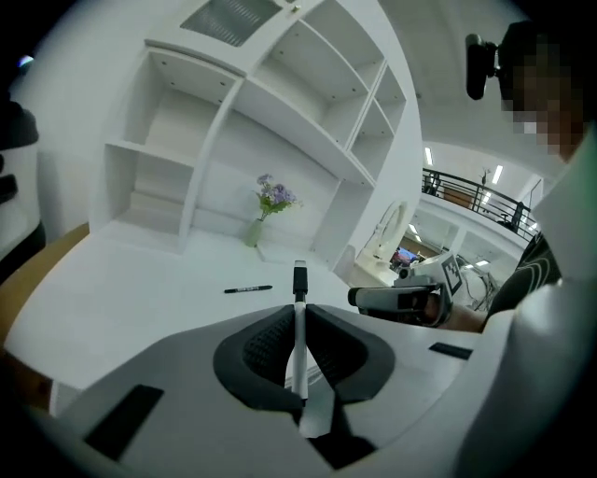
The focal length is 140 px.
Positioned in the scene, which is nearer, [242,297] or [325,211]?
[242,297]

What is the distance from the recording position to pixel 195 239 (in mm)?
468

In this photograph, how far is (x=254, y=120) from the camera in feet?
1.594

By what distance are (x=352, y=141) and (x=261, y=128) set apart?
0.391 metres

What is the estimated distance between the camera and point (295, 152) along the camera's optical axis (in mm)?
647

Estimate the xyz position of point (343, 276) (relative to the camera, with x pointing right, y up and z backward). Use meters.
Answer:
(0.433, -0.369, -1.295)

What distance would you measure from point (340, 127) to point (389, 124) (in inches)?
12.23

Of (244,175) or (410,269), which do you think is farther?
(244,175)

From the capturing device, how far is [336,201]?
34.21 inches

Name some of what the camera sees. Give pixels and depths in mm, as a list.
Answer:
- slim white pen [299,326]: 100 mm
- marker [254,288]: 380 mm

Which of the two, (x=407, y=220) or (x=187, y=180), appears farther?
(x=407, y=220)

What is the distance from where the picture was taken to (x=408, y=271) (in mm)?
207

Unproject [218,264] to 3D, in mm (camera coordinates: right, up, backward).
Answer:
(-254, -84, -410)

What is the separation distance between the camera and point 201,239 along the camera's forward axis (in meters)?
0.492

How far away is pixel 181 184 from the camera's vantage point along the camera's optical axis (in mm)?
452

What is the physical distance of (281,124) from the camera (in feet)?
1.482

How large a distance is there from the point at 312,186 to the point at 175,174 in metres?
0.676

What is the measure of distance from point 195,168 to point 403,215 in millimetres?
2141
